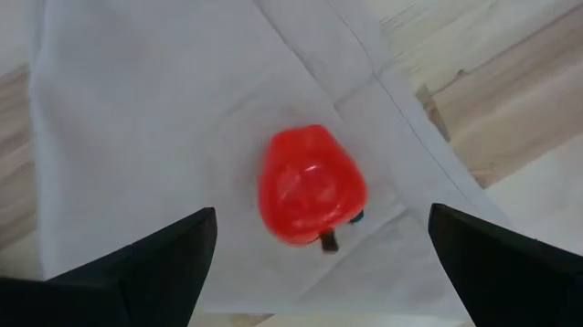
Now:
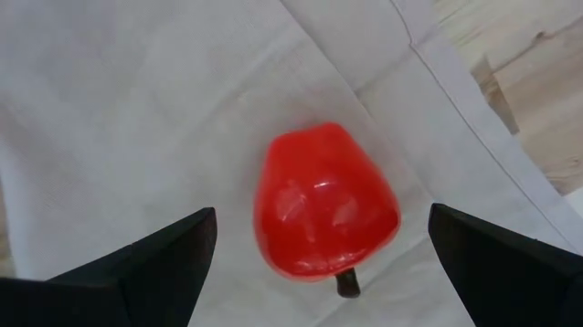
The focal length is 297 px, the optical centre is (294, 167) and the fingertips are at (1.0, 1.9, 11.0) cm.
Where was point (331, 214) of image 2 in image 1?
[318, 190]
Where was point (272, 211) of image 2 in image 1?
[274, 187]
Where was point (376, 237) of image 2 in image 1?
[350, 207]
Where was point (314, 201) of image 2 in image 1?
[306, 180]
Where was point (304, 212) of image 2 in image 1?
[298, 187]
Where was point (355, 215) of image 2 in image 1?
[335, 190]
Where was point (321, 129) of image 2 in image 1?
[310, 128]
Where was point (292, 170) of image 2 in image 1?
[289, 157]
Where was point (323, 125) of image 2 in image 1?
[311, 126]
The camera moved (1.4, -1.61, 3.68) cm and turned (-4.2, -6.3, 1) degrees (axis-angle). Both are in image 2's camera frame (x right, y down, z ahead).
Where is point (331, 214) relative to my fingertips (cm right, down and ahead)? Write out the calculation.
Match in image 1: (318, 190)
Lens distortion: small
Corrected for the turn = (318, 190) rotated by (4.2, 6.3, -1) degrees = (351, 168)
Disparity in y = 168 - 214 = -46 px
Pixels from centre = 168 - 167 = 1 px
Depth = (focal length · move down - pixels from centre · move ahead) / disparity = (297 · (-1.61) - 1 · 3.68) / (-46) = (-478.17 - 3.68) / (-46) = -481.85 / (-46) = 10.5 cm
Right of the camera = (x - centre x) · depth / focal length = (331 - 294) · 10.5 / 297 = 1.3 cm
Down from the camera = (y - centre y) · depth / focal length = (214 - 167) · 10.5 / 297 = 1.7 cm
Offset = (right, down, depth) - fingertips = (1.3, 1.7, 10.5) - (1.0, 1.9, 11.0) = (0.3, -0.2, -0.5) cm
If I closed now, would that point be between the fingertips? yes
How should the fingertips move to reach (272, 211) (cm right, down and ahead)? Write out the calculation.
Match in image 1: (274, 187)
Lens distortion: small
Corrected for the turn = (274, 187) rotated by (4.2, 6.3, -1) degrees = (307, 165)
Disparity in y = 165 - 211 = -46 px
Pixels from centre = 165 - 167 = -2 px
Depth = (focal length · move down - pixels from centre · move ahead) / disparity = (297 · (-1.61) - (-2) · 3.68) / (-46) = (-478.17 - (-7.36)) / (-46) = -470.81 / (-46) = 10.2 cm
Right of the camera = (x - centre x) · depth / focal length = (272 - 294) · 10.2 / 297 = -0.8 cm
Down from the camera = (y - centre y) · depth / focal length = (211 - 167) · 10.2 / 297 = 1.5 cm
Offset = (right, down, depth) - fingertips = (-0.8, 1.5, 10.2) - (1.0, 1.9, 11.0) = (-1.8, -0.4, -0.8) cm
If I closed now, would that point be between the fingertips? yes
